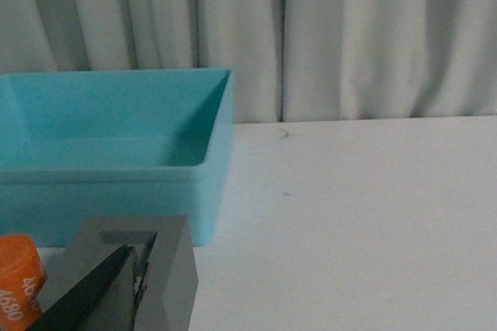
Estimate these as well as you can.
How would the gripper need to translate, in its own coordinates, for its tips to touch the orange cylinder? Round it.
0.21 m to the left / 0.19 m down / 0.18 m forward
